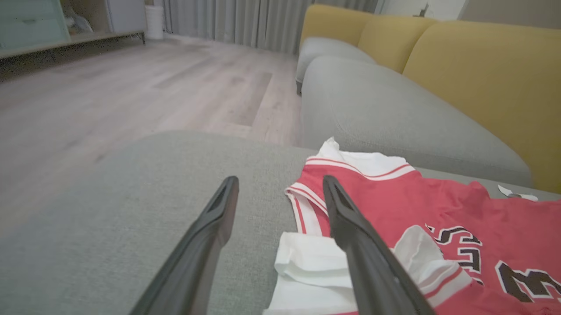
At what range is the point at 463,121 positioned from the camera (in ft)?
2.098

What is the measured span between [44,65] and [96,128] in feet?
3.717

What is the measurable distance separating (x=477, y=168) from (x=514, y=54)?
515 mm

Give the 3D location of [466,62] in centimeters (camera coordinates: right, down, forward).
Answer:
(77.5, -43.4, 85.2)

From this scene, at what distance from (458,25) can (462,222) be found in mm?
1239

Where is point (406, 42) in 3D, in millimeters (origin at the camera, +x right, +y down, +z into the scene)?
(800, -794, 1329)

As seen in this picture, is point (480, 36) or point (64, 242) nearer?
point (64, 242)

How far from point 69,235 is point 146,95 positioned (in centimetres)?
134.1

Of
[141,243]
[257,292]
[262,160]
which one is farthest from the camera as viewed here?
[262,160]

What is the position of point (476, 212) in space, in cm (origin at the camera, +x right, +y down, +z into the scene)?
(23.5, 5.5, 24.8)

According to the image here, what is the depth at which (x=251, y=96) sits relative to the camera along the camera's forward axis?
1499 mm

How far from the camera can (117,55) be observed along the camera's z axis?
180.9 cm

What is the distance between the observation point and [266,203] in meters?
0.227

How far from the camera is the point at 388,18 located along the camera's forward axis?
1.713 meters

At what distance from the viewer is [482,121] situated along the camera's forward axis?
73.4 cm

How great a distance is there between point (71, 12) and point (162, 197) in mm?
2414

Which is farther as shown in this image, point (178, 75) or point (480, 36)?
point (178, 75)

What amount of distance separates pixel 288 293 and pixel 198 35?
12.270 feet

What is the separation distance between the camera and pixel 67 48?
1.789m

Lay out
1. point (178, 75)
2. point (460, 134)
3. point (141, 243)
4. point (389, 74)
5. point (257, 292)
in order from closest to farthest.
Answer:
point (257, 292)
point (141, 243)
point (460, 134)
point (389, 74)
point (178, 75)

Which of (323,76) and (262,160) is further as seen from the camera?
(323,76)

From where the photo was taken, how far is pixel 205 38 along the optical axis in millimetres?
3082

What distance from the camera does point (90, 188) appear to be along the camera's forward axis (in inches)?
8.73
